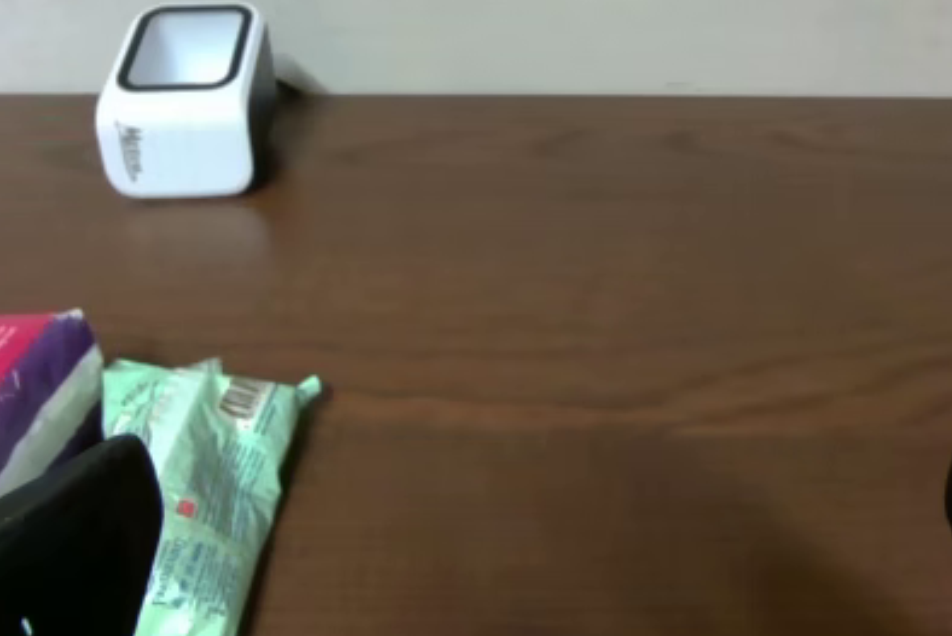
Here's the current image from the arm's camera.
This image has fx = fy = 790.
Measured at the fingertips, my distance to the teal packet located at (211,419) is 0.223 metres.
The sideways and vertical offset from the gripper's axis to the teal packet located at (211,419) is 0.119 metres left and 0.112 metres down.
